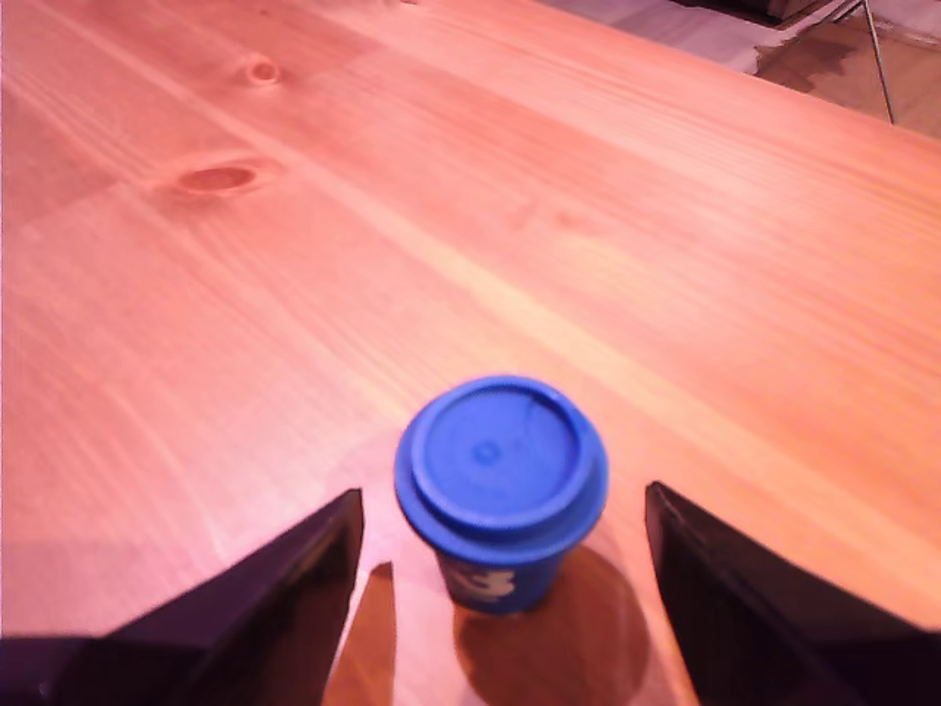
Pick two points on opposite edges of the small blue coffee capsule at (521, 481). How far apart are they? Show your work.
True size ≈ 3.4 cm
Endpoints: (422, 539), (599, 437)
Size in pixels = √((599 - 422)² + (539 - 437)²) = 204 px
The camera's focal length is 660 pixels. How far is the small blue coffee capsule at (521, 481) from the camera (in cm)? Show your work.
Depth = focal length · true size / size in pixels = 660 · 3.4 / 204 = 11.0 cm
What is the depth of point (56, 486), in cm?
15.5
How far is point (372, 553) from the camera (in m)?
0.143
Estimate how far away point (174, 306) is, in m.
0.196
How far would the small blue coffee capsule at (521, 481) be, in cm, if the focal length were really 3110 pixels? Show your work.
Depth = focal length · true size / size in pixels = 3110 · 3.4 / 204 = 51.8 cm
